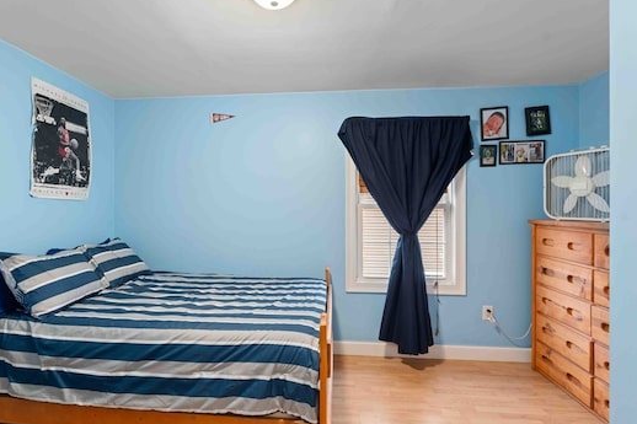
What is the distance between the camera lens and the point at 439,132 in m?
3.19

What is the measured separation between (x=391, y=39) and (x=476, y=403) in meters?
2.48

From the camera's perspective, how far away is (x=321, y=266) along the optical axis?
10.8 ft

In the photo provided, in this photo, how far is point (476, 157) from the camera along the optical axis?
3281mm

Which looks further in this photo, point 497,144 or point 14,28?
point 497,144

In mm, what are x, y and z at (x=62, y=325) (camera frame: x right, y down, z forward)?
(-1336, 588, 1758)

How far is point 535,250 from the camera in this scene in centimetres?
312

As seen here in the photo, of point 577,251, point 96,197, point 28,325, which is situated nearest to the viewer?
point 28,325

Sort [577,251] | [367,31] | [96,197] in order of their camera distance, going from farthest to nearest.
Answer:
[96,197]
[577,251]
[367,31]

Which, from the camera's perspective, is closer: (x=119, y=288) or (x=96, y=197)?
(x=119, y=288)

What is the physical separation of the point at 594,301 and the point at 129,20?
11.0 ft

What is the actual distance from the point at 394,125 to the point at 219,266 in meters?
2.05

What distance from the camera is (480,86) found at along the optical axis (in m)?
3.25

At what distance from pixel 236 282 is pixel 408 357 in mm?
1682

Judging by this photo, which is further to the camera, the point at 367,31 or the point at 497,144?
the point at 497,144

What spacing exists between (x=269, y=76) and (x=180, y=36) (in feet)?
2.79

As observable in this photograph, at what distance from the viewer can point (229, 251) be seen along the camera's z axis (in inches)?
131

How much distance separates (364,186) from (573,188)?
1532mm

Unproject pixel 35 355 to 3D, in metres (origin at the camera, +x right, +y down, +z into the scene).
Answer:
(-1.44, 0.73, 1.71)

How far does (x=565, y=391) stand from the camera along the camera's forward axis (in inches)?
107

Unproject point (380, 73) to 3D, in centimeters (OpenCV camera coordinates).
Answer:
(48, -110, 287)

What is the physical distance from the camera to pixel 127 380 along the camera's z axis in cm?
169

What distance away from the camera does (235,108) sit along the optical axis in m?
3.31
